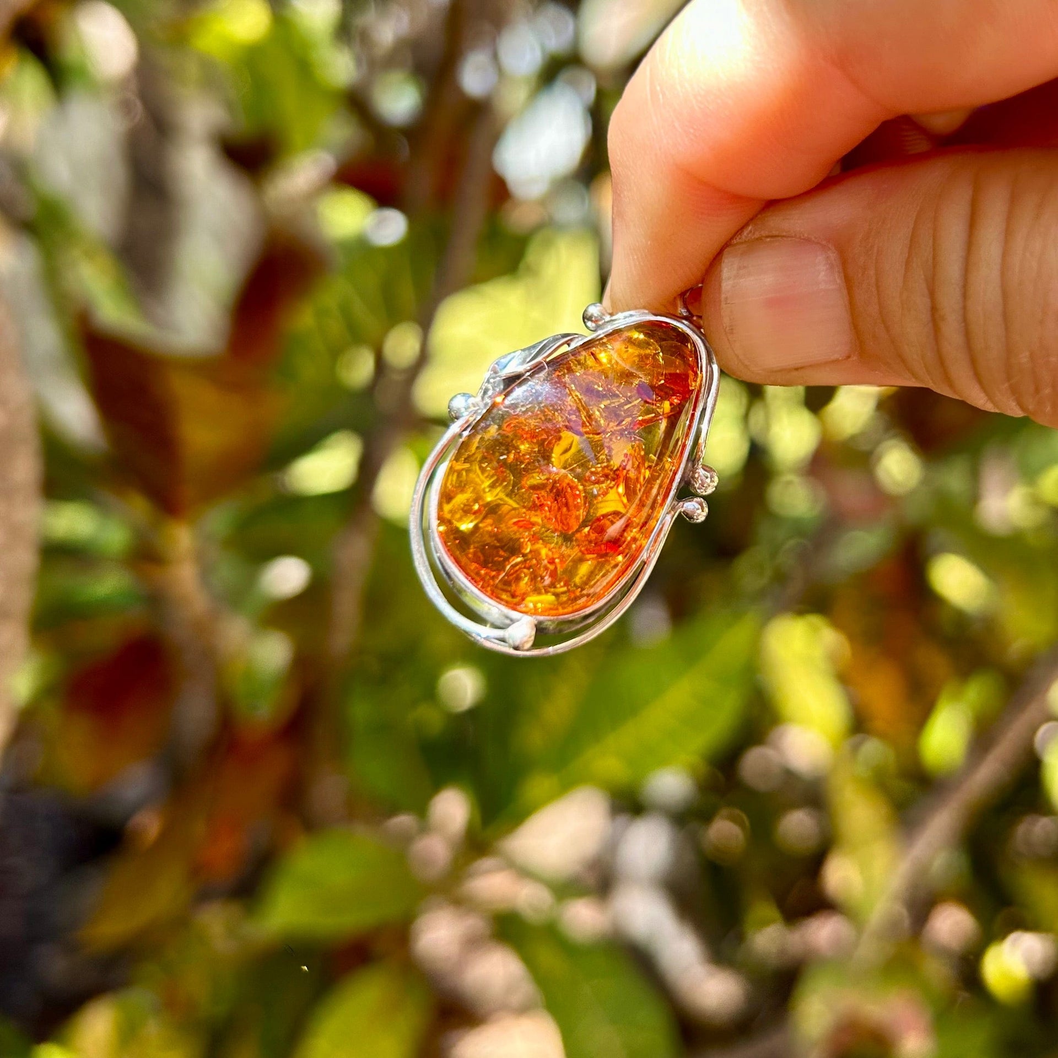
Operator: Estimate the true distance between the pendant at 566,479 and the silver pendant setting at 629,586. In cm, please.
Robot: 1.1 cm
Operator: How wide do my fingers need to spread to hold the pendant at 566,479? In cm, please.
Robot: 2.3 cm
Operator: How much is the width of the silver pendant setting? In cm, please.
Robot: 2.2 cm
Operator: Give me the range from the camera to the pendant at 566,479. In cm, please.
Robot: 12.2 cm
